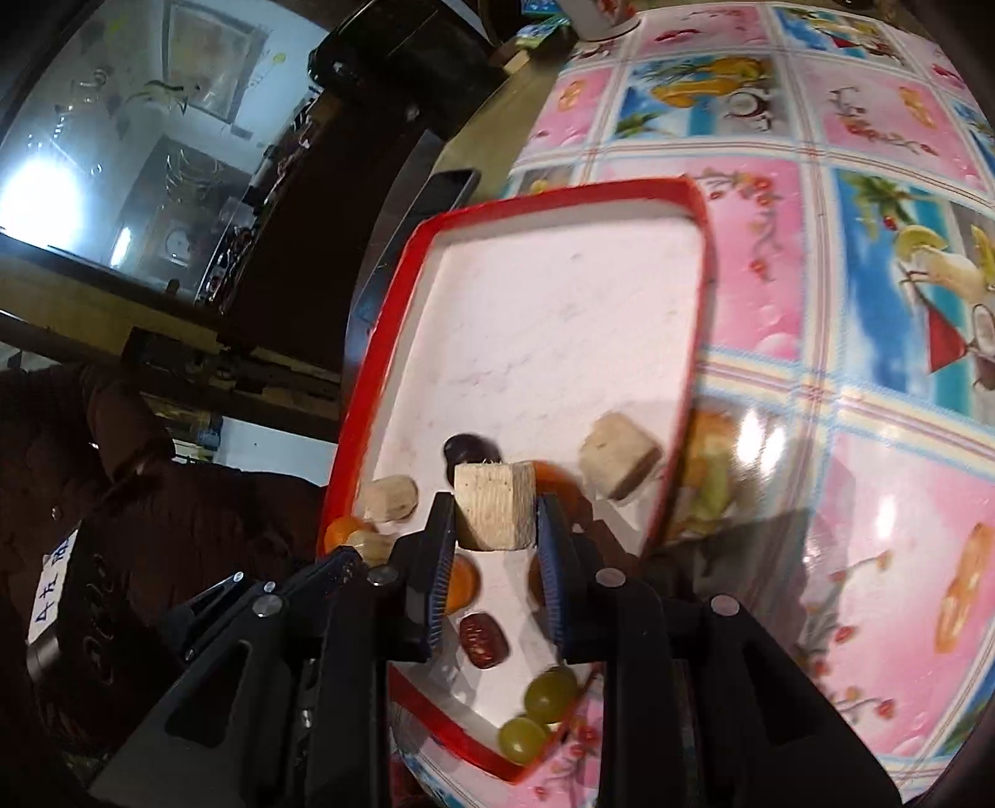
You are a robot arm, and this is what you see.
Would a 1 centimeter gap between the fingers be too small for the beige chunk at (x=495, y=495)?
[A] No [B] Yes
[B]
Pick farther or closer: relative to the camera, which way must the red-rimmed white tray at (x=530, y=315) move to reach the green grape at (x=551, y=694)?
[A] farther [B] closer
[B]
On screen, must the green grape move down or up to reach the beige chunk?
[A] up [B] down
[A]
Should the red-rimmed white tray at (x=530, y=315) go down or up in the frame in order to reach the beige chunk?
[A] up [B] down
[B]
